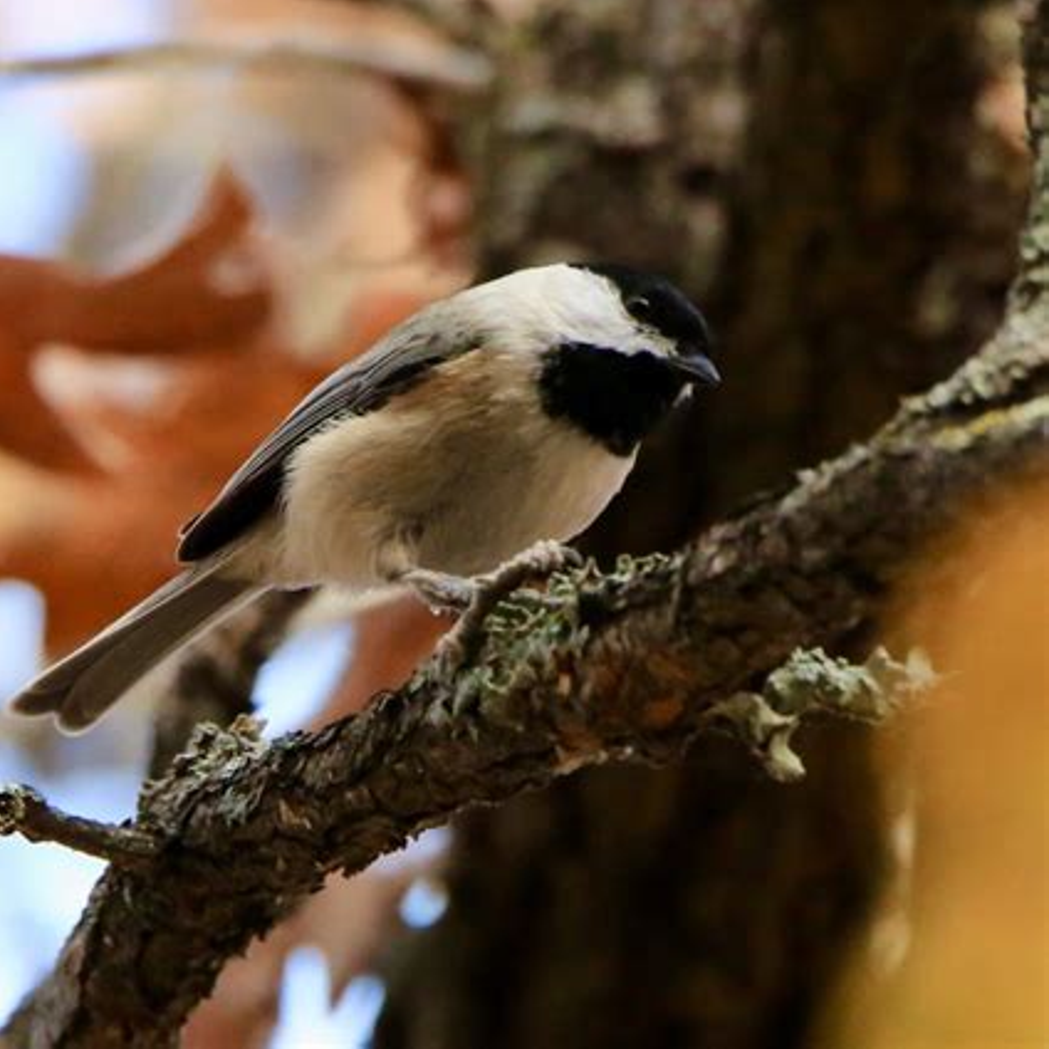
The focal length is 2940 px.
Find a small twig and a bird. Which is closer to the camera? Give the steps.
Small twig: pixel (275, 53), depth ~ 49.0 cm
Bird: pixel (424, 461), depth ~ 40.3 cm
Depths: 40.3 < 49.0
Closer: bird
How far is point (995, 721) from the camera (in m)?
0.26
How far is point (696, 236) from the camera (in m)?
0.50
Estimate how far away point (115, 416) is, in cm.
39.9
